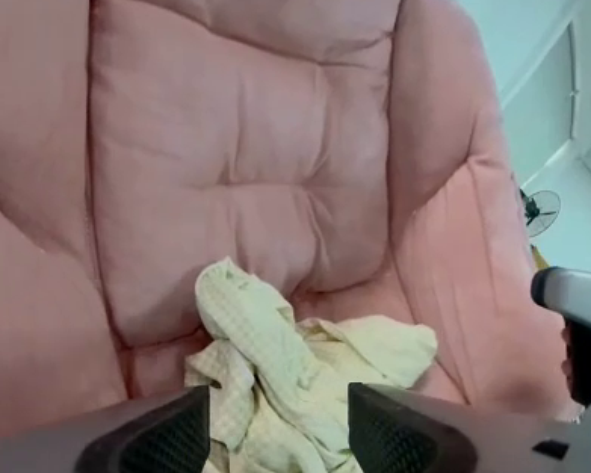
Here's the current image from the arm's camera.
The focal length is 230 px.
Q: Tell me by how much the point at (410, 296) is farther from the camera than the point at (473, 312). Give it in m.
A: 0.066
Q: Tell me by how much the point at (449, 387) is farther from the camera than the point at (162, 170). Give it in m.
A: 0.083
Q: Tell me by how much the point at (235, 115) is farther from the camera than the point at (163, 186). Give it in m.
A: 0.029
Q: In this picture, how far from the camera is the point at (192, 79) (m)?
A: 0.164
Q: Tell me the distance between the point at (163, 186) and the point at (192, 79). Give it in m.
A: 0.093
